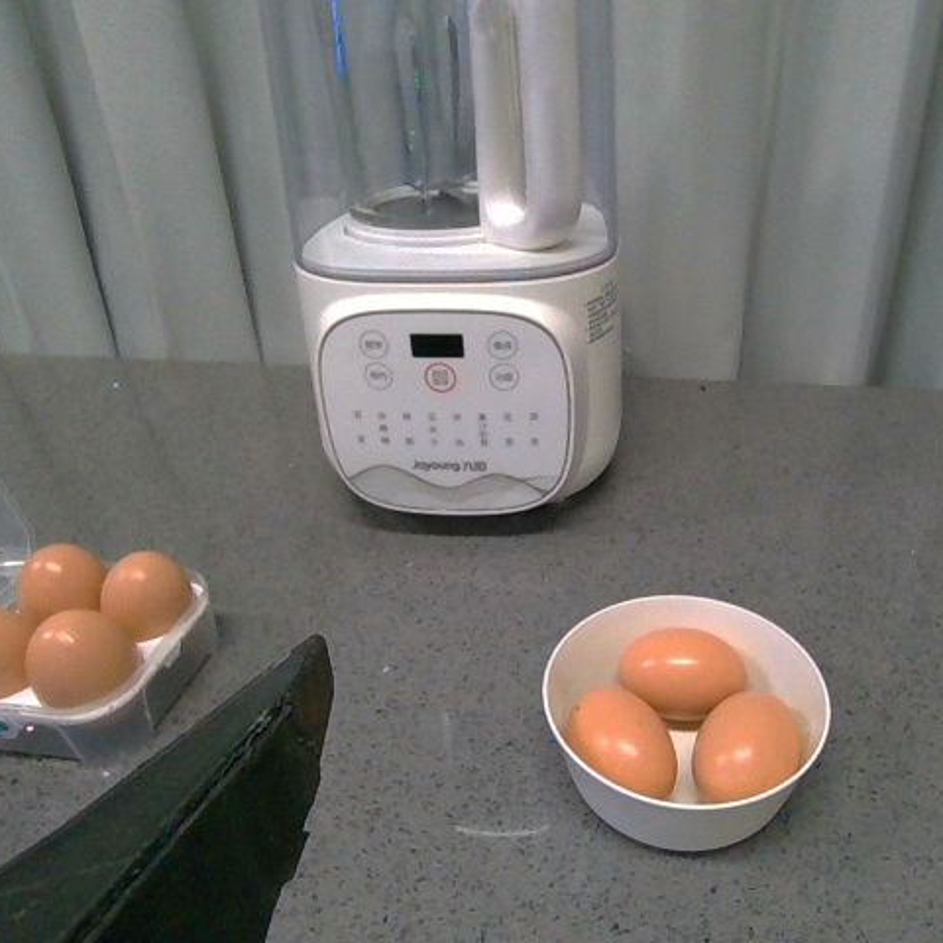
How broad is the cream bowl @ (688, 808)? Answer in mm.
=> 116
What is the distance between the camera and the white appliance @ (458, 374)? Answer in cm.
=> 44.1
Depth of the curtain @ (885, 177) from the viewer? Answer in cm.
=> 63.3
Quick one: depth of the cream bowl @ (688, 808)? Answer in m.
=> 0.285
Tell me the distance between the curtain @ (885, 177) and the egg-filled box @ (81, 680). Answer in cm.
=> 64.7
